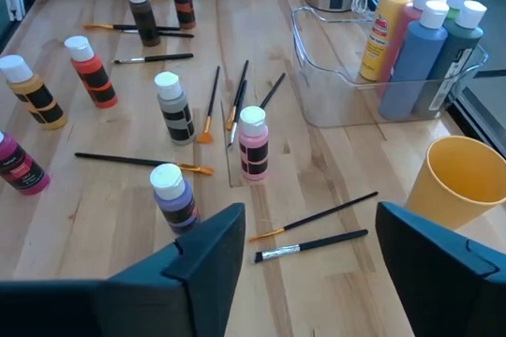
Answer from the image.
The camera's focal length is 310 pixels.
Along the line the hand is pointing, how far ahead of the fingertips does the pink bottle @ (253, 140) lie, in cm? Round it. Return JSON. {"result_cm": 22}
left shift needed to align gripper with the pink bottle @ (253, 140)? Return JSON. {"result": true}
